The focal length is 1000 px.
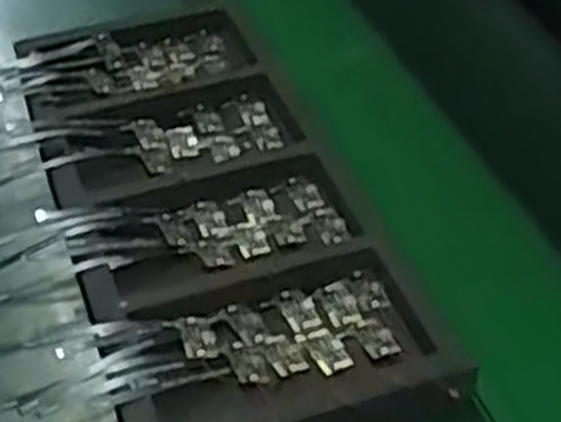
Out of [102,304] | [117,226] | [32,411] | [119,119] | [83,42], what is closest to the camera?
[32,411]

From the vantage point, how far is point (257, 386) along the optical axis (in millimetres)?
646

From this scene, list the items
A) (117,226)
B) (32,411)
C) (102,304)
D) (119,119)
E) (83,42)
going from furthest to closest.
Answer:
(83,42) > (119,119) > (117,226) > (102,304) > (32,411)

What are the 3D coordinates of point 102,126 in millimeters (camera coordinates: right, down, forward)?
(-152, -73, 856)

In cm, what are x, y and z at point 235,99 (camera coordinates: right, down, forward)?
(-4.0, -9.8, 89.2)

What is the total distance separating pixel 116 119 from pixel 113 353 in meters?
0.279

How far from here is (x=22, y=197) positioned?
821mm

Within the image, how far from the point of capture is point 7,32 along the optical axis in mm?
1080

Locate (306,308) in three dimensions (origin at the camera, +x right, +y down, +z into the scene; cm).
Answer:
(1.8, 6.8, 70.5)

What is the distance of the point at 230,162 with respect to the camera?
2.705 ft

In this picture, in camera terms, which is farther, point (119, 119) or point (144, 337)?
point (119, 119)

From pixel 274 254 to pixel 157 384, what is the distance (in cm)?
14.8

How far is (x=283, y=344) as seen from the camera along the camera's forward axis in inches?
26.76

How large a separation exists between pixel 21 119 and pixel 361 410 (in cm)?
43.6

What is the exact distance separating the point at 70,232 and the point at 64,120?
16.1 centimetres

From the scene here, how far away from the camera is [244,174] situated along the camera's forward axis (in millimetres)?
812

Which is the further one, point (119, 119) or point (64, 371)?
point (119, 119)

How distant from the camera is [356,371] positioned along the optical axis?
2.147ft

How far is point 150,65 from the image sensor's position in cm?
96.2

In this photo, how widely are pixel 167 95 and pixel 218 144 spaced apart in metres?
0.064

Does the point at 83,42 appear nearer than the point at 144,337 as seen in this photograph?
No

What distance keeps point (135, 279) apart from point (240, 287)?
3.05 inches

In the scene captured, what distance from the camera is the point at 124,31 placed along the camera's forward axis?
0.978 meters
